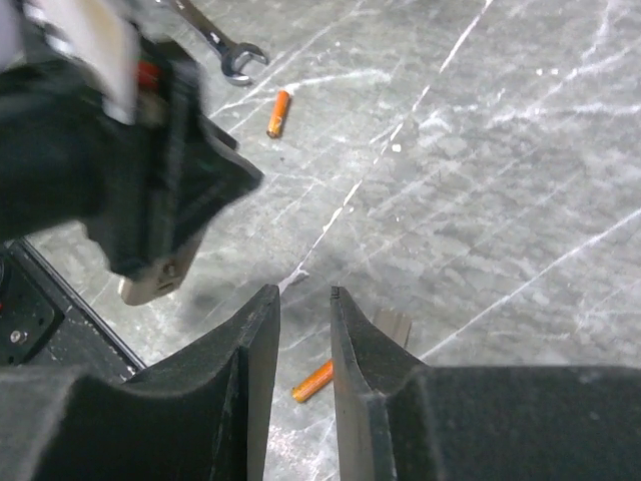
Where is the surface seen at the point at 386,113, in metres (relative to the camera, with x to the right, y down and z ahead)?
(0.054, -0.104, 0.358)

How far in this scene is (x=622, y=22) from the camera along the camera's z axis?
0.324 m

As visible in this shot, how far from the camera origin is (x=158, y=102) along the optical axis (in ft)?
0.477

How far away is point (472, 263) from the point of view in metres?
0.297

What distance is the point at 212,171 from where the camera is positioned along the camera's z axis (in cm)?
21.3

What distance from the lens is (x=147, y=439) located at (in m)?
0.047

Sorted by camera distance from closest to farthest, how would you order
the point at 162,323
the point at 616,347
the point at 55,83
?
the point at 55,83 < the point at 616,347 < the point at 162,323

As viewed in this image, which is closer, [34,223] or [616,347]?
[34,223]

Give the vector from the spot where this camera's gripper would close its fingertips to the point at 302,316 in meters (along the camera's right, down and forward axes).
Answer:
(-0.007, 0.038, 0.171)

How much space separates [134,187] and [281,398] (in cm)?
19.8

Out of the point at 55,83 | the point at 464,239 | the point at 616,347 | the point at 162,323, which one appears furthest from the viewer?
the point at 162,323

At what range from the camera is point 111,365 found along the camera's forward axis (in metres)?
0.351

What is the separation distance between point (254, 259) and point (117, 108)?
222 mm

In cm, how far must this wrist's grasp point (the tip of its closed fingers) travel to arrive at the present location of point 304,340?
17.3

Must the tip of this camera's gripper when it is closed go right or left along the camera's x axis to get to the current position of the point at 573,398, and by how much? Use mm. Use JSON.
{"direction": "right", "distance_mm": 25}

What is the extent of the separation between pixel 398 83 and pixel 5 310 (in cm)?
40.6

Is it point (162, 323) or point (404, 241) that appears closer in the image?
point (404, 241)

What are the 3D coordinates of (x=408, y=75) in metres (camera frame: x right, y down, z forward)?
(0.073, -0.138, 0.364)

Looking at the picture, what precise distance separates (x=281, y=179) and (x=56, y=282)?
235 mm

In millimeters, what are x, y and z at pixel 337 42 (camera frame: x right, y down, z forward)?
(15, -182, 398)

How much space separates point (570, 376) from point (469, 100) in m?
0.343

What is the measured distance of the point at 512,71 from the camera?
337mm

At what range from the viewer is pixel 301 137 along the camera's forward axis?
0.374 metres

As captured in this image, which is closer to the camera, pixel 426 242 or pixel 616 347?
pixel 616 347

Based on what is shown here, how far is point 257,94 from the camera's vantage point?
15.97 inches

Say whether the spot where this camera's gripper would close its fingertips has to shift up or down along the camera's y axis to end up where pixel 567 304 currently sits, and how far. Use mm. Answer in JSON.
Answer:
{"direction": "down", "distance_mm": 22}

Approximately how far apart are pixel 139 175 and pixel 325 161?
0.708 ft
